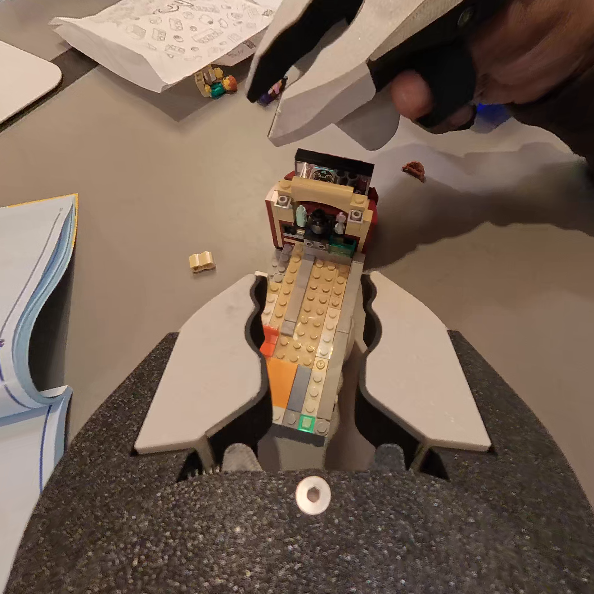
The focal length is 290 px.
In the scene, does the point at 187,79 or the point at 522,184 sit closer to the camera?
the point at 522,184

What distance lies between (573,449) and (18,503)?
1.002ft

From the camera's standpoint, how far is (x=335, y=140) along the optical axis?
0.876 feet

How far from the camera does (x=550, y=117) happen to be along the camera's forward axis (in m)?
0.18

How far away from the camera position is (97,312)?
0.677ft

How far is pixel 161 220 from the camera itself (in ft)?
0.78

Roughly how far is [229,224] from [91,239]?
103 millimetres

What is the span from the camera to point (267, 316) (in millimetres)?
178

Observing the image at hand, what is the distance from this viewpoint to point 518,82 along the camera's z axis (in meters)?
0.15

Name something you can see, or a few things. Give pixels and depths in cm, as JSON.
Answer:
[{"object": "grey table", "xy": [127, 162], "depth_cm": 26.3}]

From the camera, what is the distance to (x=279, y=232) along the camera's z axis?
7.62 inches

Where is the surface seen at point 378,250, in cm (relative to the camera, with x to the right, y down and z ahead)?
(6.3, -3.5, 21.8)

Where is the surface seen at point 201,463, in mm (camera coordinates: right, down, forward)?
(-21, 37, 65)

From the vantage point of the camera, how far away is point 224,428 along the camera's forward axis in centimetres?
6.6

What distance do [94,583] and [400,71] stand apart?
0.572ft

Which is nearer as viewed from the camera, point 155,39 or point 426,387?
point 426,387

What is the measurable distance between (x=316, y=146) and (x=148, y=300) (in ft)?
0.64

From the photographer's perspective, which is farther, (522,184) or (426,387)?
(522,184)
